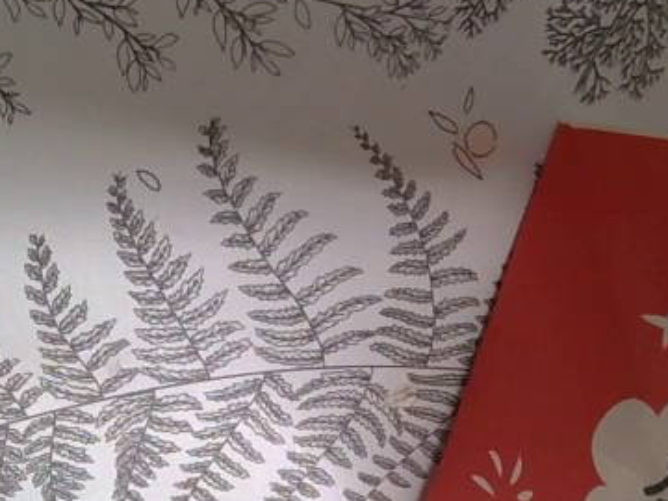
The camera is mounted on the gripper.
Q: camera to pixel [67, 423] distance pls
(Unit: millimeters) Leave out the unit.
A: 135
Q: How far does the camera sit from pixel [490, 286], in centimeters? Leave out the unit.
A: 16.4
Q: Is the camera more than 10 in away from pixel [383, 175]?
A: no
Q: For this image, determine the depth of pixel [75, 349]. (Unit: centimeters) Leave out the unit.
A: 13.2
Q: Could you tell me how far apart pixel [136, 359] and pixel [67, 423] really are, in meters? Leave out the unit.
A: 0.019
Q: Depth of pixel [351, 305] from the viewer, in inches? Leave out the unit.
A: 6.0
